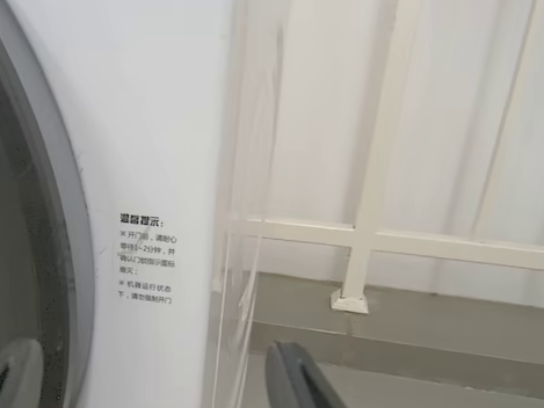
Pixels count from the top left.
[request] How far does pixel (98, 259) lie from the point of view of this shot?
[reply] approximately 0.30 metres
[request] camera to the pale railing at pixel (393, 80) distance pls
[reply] approximately 1.18 metres
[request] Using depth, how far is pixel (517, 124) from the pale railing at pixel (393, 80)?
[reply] approximately 0.33 metres
